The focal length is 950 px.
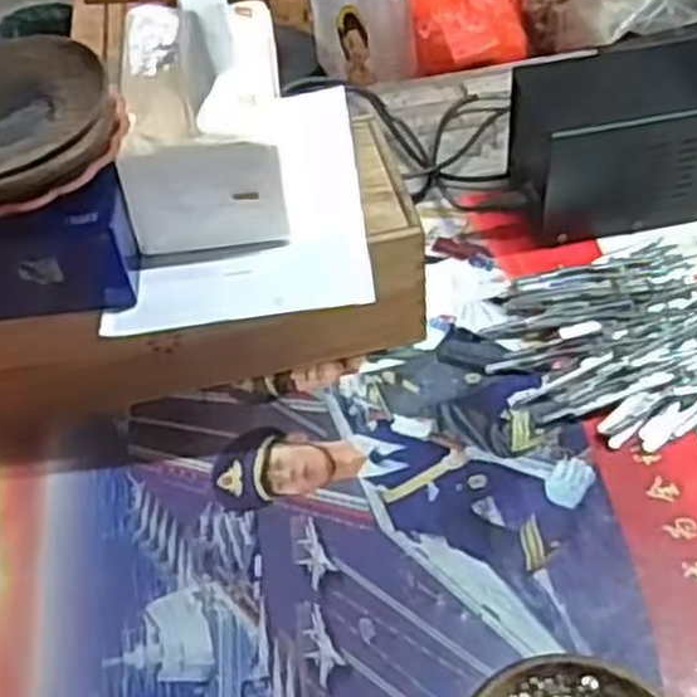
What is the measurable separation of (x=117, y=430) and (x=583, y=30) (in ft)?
1.868

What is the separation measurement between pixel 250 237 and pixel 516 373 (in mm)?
193

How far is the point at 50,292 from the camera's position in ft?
1.764

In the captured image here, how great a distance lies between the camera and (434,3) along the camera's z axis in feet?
2.780

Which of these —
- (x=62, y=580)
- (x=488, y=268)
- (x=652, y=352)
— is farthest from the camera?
(x=488, y=268)

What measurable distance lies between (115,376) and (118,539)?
0.334 feet

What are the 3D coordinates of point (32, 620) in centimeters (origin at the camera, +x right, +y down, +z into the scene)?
(-17.3, 14.9, 53.1)

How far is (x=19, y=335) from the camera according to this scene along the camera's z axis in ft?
1.856

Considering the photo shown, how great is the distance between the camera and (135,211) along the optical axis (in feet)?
1.800

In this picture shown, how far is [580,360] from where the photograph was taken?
2.017ft

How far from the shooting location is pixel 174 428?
0.616m

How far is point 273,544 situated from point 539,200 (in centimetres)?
31.1

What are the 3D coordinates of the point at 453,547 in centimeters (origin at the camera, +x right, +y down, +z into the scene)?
(6.0, 11.3, 54.2)

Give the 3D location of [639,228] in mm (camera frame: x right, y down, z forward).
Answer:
(216, -89, 701)

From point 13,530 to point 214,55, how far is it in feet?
0.979

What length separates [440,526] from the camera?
55.0cm

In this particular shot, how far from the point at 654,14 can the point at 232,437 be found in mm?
561

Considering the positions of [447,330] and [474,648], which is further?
[447,330]

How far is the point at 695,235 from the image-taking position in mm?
692

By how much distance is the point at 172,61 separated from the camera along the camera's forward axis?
53.3 cm

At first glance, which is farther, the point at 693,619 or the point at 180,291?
the point at 180,291

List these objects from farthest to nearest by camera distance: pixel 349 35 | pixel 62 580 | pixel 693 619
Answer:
1. pixel 349 35
2. pixel 62 580
3. pixel 693 619

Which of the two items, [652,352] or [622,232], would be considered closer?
[652,352]
